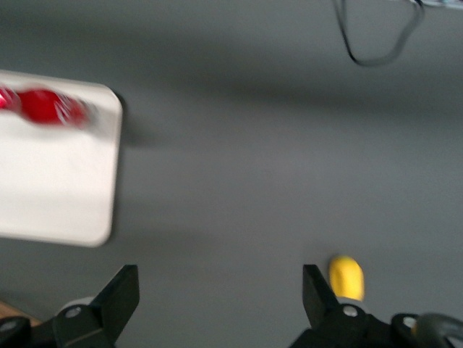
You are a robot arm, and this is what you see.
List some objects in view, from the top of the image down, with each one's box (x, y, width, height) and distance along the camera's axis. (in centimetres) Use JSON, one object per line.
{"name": "white tray", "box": [0, 70, 122, 176], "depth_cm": 46.8}
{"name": "red bottle", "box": [0, 86, 90, 42], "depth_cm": 34.2}
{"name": "yellow object", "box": [329, 256, 36, 45], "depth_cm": 47.0}

